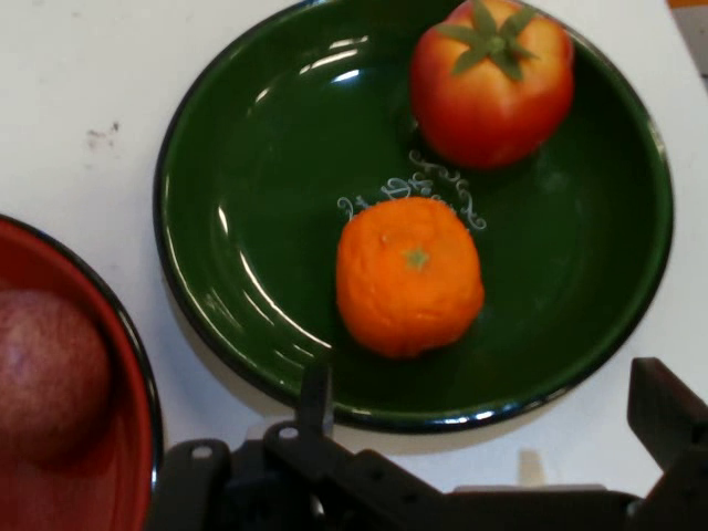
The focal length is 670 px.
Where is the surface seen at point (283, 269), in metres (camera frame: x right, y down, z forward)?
(-0.033, 0.002, 0.311)

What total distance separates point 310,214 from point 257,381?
0.307ft

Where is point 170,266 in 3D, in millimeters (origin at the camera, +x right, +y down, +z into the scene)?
(-78, 1, 284)

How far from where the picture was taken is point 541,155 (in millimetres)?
331

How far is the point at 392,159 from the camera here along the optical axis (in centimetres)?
33.4

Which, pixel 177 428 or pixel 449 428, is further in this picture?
pixel 177 428

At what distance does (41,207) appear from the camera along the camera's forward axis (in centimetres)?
33.4

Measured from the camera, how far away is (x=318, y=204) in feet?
1.066

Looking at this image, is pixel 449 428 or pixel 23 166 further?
pixel 23 166

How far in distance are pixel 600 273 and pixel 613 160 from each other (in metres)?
0.057

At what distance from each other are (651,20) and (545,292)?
0.176m

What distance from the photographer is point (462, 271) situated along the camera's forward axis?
0.850 feet

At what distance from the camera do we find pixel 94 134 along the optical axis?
351 mm

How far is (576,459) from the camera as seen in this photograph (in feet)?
0.895

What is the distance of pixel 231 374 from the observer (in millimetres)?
294

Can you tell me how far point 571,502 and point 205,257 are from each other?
225 millimetres

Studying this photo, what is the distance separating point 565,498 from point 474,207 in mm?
226

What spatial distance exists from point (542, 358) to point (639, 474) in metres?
0.058

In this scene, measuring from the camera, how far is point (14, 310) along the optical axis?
0.252m

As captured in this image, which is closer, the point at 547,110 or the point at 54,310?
the point at 54,310

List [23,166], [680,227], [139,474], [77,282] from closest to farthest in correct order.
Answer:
[139,474]
[77,282]
[680,227]
[23,166]

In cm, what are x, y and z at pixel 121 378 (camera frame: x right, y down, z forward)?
(-9.4, 4.6, 27.1)

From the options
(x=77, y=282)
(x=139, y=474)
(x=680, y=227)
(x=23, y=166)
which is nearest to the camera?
(x=139, y=474)
